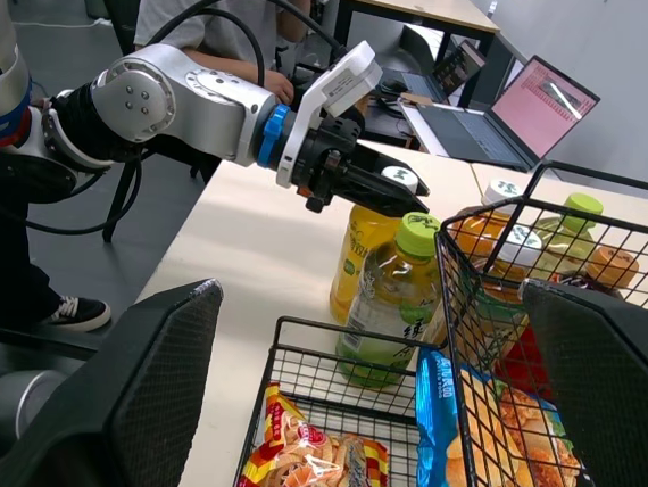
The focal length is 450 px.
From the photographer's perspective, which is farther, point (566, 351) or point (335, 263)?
point (335, 263)

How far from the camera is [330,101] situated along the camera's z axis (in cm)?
29.6

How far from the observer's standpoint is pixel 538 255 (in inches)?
11.04

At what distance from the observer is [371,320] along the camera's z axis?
31.6cm

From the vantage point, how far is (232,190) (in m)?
0.555

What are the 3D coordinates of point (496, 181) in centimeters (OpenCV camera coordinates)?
(13.9, -5.0, 35.2)

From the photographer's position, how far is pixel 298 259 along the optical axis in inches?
18.62

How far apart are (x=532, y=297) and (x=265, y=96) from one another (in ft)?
0.888

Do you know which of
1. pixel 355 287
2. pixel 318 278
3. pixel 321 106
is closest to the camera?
pixel 321 106

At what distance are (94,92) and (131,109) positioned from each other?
0.099 ft

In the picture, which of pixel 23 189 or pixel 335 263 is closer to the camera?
pixel 23 189

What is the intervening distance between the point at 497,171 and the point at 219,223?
0.481m

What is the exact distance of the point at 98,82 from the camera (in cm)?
32.4

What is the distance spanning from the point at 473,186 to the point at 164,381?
26.54 inches

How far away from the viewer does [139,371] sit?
2.51 inches

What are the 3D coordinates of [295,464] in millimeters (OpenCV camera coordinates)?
(-16, 122, 242)

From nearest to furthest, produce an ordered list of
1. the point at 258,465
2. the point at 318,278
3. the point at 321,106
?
the point at 258,465, the point at 321,106, the point at 318,278

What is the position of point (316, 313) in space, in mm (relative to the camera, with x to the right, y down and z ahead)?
(-6, 66, 417)

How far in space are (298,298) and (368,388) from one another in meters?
0.117

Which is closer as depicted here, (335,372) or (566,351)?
(566,351)

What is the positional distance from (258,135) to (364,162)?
8.4 centimetres

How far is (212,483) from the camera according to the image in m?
0.286

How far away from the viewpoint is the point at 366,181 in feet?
1.066
